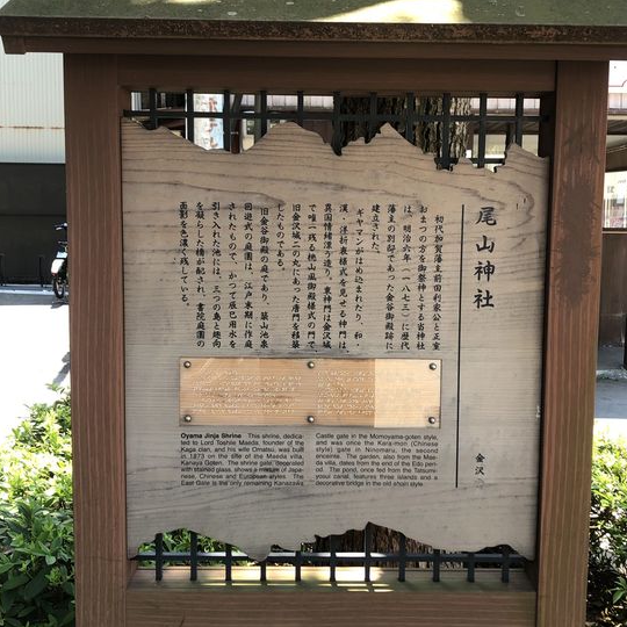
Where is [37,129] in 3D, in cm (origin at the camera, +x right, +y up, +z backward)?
(-644, 430, -1718)

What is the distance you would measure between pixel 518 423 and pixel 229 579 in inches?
39.7

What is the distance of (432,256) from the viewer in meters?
2.17

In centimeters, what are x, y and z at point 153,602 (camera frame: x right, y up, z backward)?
(-48, -87, -226)

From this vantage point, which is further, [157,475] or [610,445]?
[610,445]

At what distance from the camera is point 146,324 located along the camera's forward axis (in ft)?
7.22

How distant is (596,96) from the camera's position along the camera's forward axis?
6.87ft

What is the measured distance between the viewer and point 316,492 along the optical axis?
2236mm

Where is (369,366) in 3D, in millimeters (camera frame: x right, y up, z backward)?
(168, -158, -2191)

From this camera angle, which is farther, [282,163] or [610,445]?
[610,445]

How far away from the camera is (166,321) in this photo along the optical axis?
220cm

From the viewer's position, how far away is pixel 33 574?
2.69 metres

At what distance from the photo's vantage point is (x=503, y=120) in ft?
7.62

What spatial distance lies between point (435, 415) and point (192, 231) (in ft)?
2.99

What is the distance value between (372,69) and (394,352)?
2.73 feet

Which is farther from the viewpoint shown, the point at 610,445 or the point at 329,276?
the point at 610,445

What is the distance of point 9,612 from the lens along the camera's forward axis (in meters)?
2.61

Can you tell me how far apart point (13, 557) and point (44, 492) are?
51cm

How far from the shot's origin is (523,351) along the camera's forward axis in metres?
2.19

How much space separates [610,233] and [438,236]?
362 inches

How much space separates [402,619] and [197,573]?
2.15 feet
